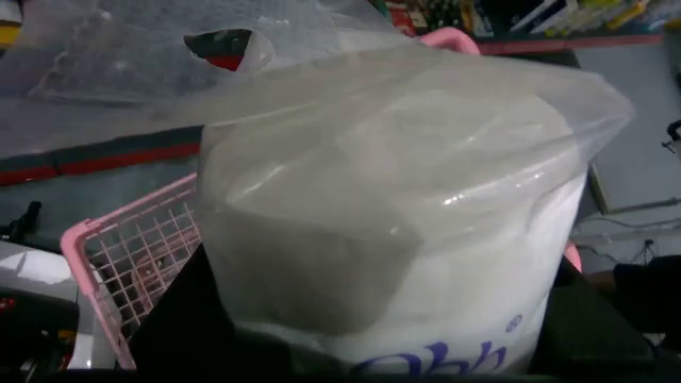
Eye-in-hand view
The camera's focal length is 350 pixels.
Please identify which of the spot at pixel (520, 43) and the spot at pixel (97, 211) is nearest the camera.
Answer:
the spot at pixel (97, 211)
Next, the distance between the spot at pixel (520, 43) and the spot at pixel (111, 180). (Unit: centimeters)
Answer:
144.3 centimeters
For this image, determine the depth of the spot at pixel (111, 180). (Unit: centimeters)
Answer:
106.3 centimeters
